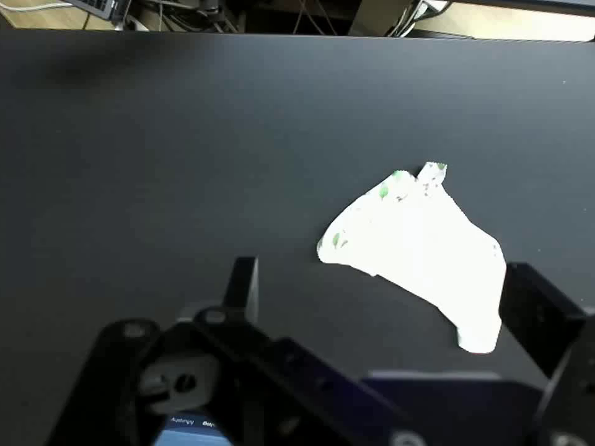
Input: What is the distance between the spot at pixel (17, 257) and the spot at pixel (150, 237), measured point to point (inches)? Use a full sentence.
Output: As the crow flies, the spot at pixel (17, 257) to the spot at pixel (150, 237) is 6.8 inches.
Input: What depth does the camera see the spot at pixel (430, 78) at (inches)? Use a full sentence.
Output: The range from the camera to the spot at pixel (430, 78) is 20.4 inches.
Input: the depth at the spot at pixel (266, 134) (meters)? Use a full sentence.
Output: The z-distance from the camera to the spot at pixel (266, 134) is 0.535 meters.
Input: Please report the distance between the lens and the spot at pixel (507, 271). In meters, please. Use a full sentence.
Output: The spot at pixel (507, 271) has a depth from the camera of 0.154 meters.
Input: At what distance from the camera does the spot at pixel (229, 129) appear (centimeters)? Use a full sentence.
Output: The range from the camera to the spot at pixel (229, 129) is 53.4 centimeters.
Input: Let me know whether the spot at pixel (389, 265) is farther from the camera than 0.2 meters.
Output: yes
